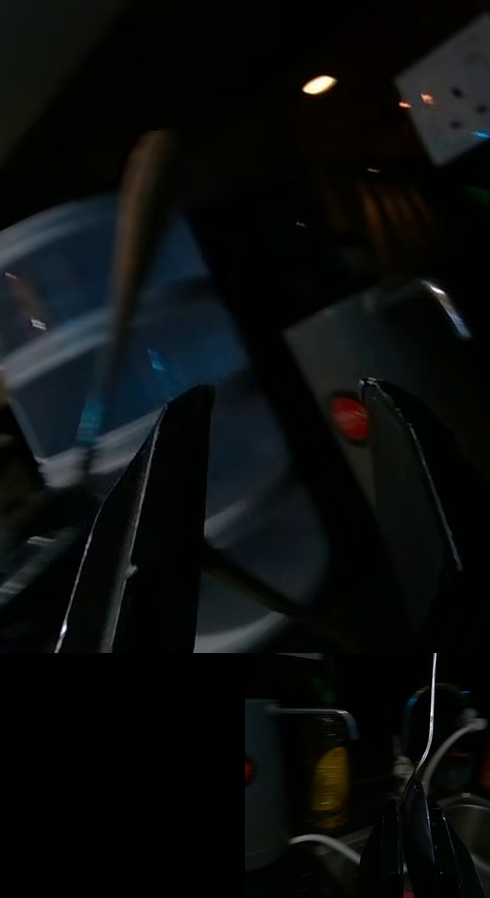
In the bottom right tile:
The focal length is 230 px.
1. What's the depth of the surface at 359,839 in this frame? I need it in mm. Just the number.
467
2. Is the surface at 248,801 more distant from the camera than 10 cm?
yep
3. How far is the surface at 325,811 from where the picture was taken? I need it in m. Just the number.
0.459
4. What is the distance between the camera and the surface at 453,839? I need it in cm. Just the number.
7.3
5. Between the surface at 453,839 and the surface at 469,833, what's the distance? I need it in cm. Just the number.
65.8
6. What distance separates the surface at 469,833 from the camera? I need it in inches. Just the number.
25.6
